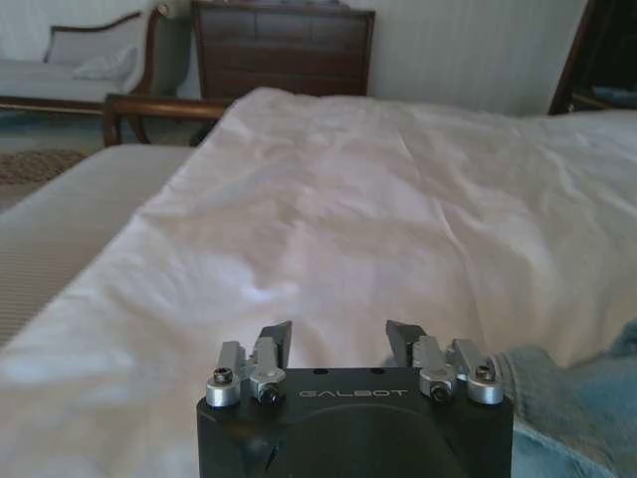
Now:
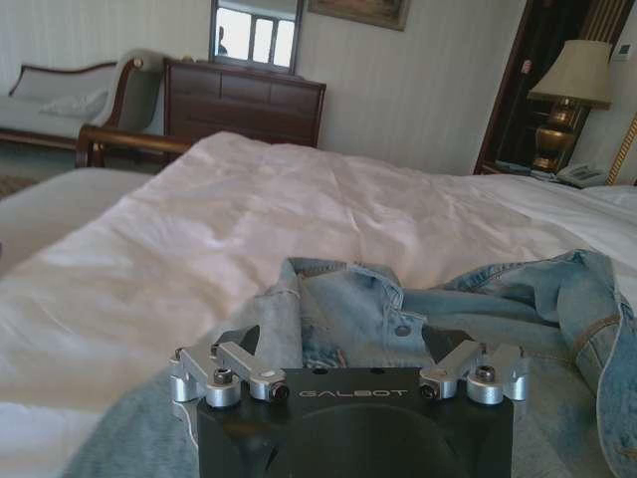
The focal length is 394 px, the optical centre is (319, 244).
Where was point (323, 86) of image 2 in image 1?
[372, 13]
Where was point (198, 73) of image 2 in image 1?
[230, 14]
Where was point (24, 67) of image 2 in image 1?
[53, 28]
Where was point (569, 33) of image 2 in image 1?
out of view
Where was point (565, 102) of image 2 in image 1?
out of view
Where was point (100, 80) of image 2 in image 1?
[128, 34]
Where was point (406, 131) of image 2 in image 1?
[470, 59]
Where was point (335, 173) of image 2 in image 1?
[404, 136]
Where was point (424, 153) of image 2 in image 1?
[492, 84]
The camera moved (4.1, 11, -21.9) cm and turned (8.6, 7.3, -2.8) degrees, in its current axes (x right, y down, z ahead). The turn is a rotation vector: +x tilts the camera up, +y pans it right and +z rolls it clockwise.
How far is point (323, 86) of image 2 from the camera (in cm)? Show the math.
Same point in image 1: (372, 13)
Lens distortion: small
Without the rotation = (372, 13) rotated by (-8.6, -7.3, 2.8) degrees = (328, 90)
Shift in x = 328 - 323 = 5 px, too small to triangulate
Estimated depth ~ 294.8 cm
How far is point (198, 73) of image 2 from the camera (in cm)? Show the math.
Same point in image 1: (230, 14)
Lens distortion: small
Without the rotation = (230, 14) rotated by (-8.6, -7.3, 2.8) degrees = (194, 76)
Shift in x = 194 - 198 = -4 px, too small to triangulate
Estimated depth ~ 283.1 cm
